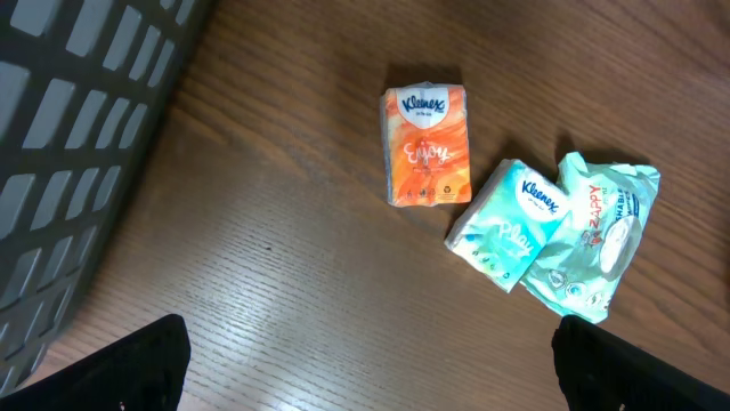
(1) Does a tool sliding straight from the orange Kleenex pack to the mint wipes pouch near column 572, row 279 move toward the image's left edge?
A. yes
B. no
Solution: B.
(2) In standard image pixel coordinates, would the check x(the orange Kleenex pack) < x(the mint wipes pouch) pass?
A. no
B. yes
Solution: B.
(3) Which side of the photo, bottom or top, should a crop start from so that the mint wipes pouch disappears before the orange Kleenex pack?
A. top
B. bottom
Solution: B.
